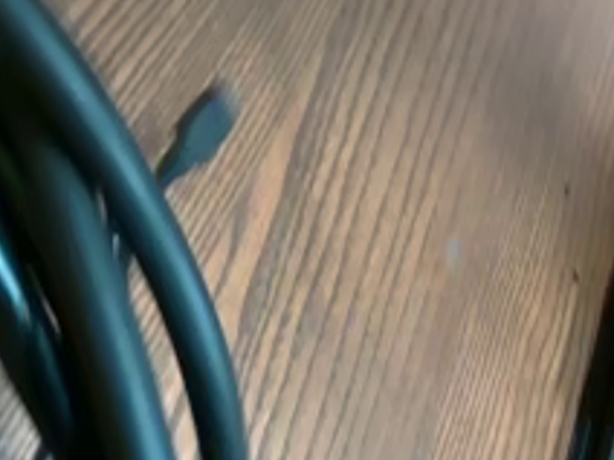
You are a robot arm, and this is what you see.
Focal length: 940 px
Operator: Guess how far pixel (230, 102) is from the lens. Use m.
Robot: 0.292 metres
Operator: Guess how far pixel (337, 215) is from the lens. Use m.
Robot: 0.324 metres
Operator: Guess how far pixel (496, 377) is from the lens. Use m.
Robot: 0.380 metres
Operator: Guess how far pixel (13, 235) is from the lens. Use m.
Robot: 0.071 metres
